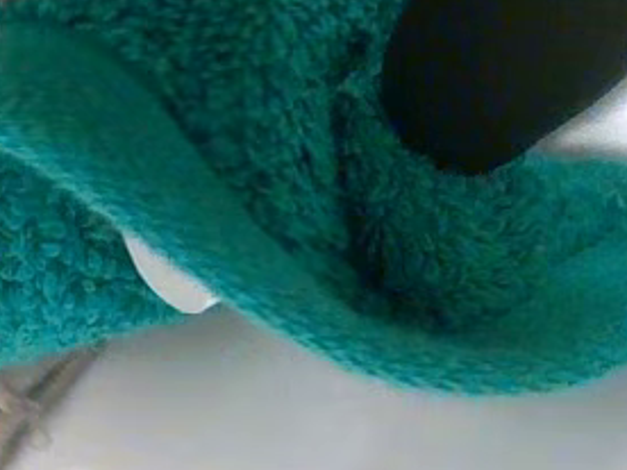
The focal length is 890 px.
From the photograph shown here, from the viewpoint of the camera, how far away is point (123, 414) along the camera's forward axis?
14.6 centimetres

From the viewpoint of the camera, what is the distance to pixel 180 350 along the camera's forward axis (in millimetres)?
148

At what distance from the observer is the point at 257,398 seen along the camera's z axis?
137 millimetres

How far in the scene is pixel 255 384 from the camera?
138 millimetres
